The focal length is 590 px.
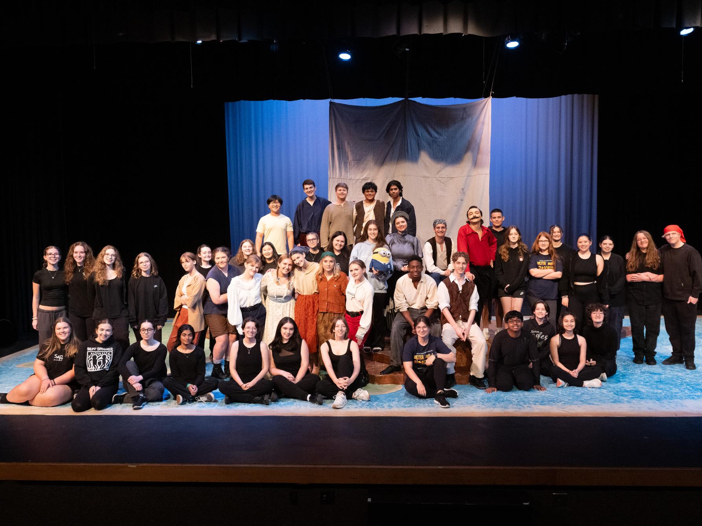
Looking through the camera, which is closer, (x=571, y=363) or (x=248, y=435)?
(x=248, y=435)

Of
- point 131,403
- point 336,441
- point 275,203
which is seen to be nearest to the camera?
point 336,441

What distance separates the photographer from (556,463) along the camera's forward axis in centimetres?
338

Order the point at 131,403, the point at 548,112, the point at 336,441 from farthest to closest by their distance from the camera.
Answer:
the point at 548,112
the point at 131,403
the point at 336,441

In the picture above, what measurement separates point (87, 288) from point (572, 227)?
20.5ft

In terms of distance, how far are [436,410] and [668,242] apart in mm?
3470

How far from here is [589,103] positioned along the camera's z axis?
815 centimetres

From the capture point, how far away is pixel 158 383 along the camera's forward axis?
481 centimetres

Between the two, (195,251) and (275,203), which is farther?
(195,251)

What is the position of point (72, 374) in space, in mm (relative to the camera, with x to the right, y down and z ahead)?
(-2254, 904, 4827)

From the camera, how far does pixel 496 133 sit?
328 inches

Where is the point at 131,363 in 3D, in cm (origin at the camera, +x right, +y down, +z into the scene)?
(-178, 82, 483)

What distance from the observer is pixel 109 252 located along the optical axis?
5389 millimetres

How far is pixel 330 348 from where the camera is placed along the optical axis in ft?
16.2

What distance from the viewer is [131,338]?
7354 millimetres

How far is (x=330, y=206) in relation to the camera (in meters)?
6.40

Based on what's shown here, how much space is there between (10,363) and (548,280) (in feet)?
18.2

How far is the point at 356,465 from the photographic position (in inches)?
133

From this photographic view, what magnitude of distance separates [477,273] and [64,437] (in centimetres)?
406

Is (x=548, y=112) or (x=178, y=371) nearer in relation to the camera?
(x=178, y=371)

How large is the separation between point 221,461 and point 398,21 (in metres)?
3.86

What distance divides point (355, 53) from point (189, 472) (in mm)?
5993

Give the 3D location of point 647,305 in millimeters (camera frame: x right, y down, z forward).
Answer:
(2919, 417, 5828)
